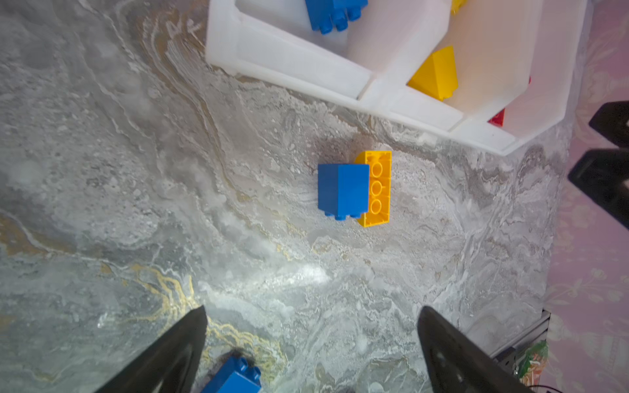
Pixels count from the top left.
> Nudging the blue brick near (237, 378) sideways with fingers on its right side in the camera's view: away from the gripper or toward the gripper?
Away from the gripper
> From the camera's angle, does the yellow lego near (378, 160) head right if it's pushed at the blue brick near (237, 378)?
No
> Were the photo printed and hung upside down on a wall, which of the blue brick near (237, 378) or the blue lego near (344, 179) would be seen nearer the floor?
The blue lego
